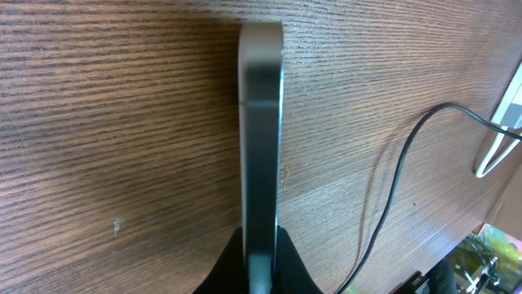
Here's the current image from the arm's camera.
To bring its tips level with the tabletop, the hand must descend four centimetres.
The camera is ten centimetres above the tabletop.
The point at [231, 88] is zero centimetres above the tabletop.
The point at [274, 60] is six centimetres above the tabletop.
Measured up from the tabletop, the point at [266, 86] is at six centimetres.
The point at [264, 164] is six centimetres above the tabletop.
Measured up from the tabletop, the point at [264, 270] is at six centimetres.
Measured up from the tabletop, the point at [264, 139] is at six centimetres.
